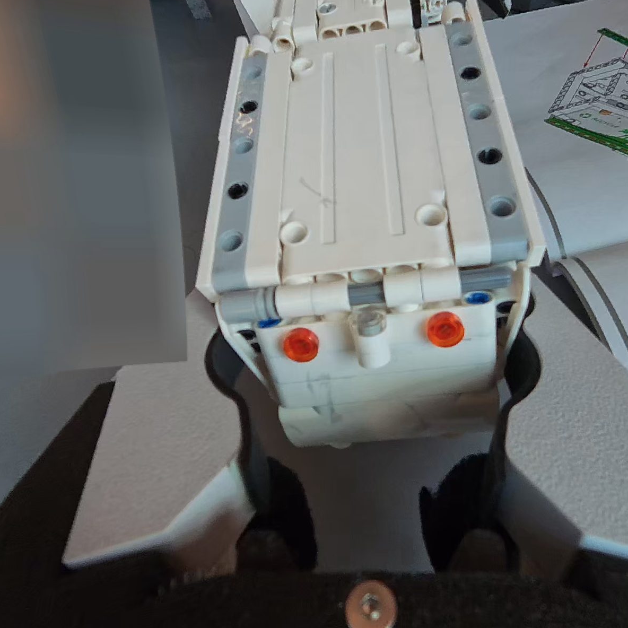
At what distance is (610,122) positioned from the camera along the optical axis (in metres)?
0.20

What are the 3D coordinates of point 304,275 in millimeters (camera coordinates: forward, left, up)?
(97, 1, 9)

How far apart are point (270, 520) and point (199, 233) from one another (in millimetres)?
160

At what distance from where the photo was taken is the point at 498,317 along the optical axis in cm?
9.8

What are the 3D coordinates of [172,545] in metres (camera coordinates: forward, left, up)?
(0.065, 0.019, -0.033)

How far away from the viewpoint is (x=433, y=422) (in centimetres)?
11.8

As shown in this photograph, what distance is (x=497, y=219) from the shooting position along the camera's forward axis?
0.09 m

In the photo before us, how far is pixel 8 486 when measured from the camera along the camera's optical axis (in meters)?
0.21

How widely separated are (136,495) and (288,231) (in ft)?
0.21

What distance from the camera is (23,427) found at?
22.5 cm

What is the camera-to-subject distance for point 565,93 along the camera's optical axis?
222mm

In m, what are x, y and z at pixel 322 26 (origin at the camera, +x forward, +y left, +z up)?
(0.149, -0.005, 0.099)

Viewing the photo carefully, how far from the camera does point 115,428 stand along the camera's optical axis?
84 mm

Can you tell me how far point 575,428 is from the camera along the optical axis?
0.231 ft
